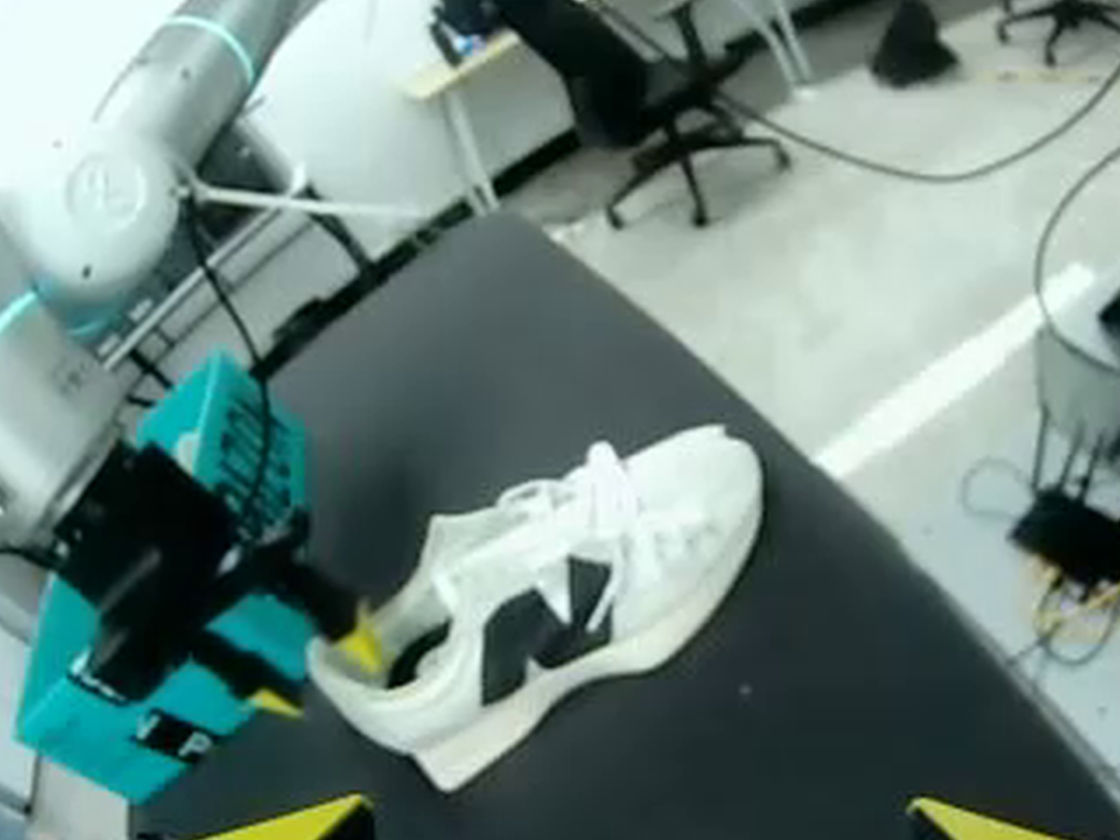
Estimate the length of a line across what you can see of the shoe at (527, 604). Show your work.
Actual span ≈ 27.7 cm
Edge pixels: (345, 715), (758, 465)
Apparent span = √((758 − 345)² + (715 − 465)²) = 483 px
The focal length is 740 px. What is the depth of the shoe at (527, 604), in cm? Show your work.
Depth = focal length × actual span / apparent span = 740 × 27.7 / 483 = 42.4 cm
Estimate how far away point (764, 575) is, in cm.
43.6
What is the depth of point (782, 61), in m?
2.623
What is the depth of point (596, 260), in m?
2.388
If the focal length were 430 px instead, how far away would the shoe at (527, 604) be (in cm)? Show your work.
Depth = focal length × actual span / apparent span = 430 × 27.7 / 483 = 24.7 cm
